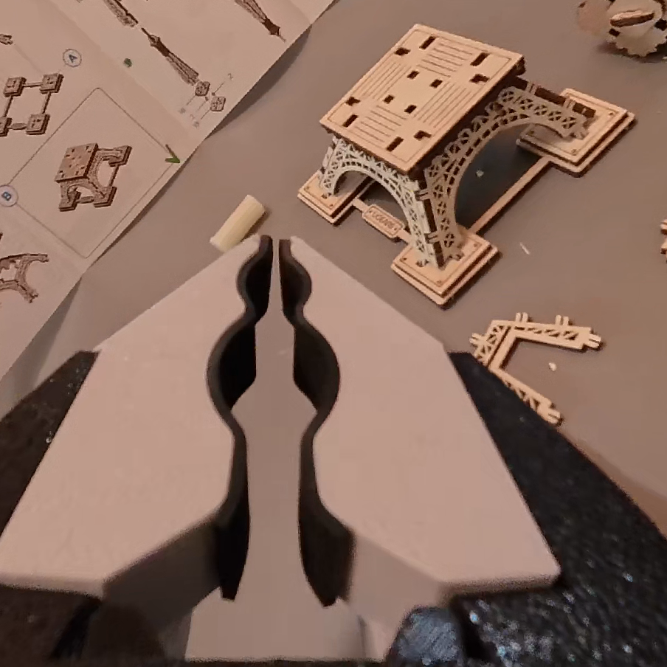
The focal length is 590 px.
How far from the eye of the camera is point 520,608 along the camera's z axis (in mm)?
66

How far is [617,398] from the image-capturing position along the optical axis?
0.160 meters

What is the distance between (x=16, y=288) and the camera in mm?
256

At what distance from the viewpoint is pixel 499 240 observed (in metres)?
0.194

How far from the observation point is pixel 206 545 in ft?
0.226

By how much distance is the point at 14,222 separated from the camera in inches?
10.16

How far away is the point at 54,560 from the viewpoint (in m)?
0.065

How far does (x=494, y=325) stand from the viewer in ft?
0.585

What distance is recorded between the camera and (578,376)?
166 millimetres
